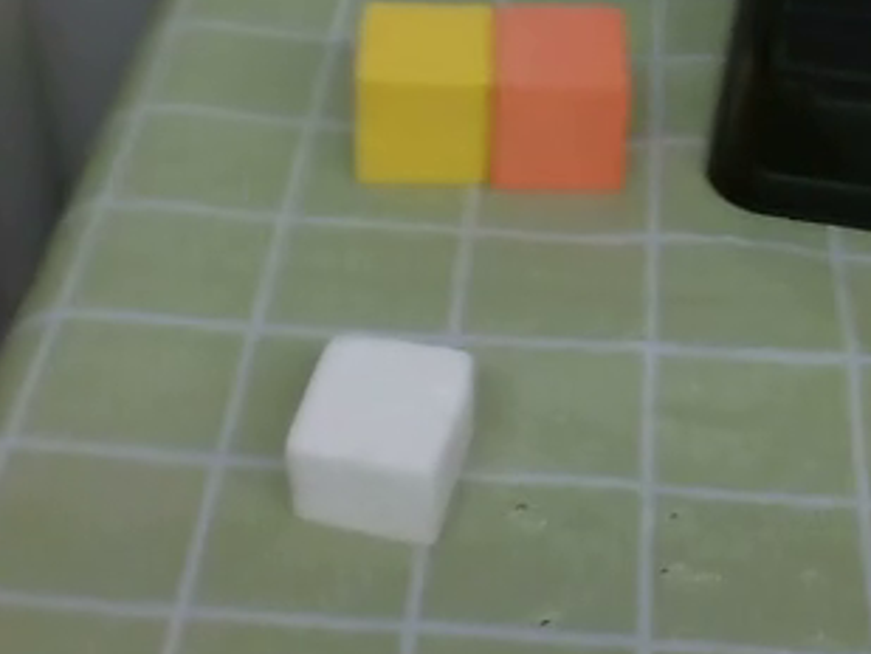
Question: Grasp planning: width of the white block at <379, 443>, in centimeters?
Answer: 3.8 centimeters

